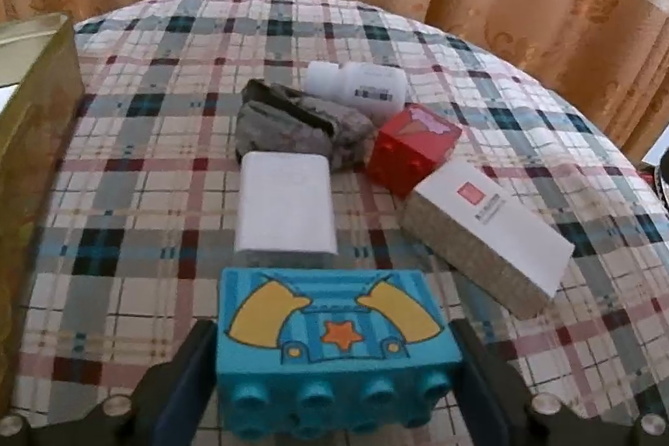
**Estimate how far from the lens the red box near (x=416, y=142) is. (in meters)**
Roughly 0.180m.

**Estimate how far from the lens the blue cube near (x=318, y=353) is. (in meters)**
Roughly 0.092m.

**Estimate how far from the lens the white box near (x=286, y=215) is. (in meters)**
Roughly 0.150m.

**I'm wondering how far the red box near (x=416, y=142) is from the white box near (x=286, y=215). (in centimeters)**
My estimate is 7.3cm.

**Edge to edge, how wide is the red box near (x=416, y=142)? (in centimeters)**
I'd estimate 3.2cm.

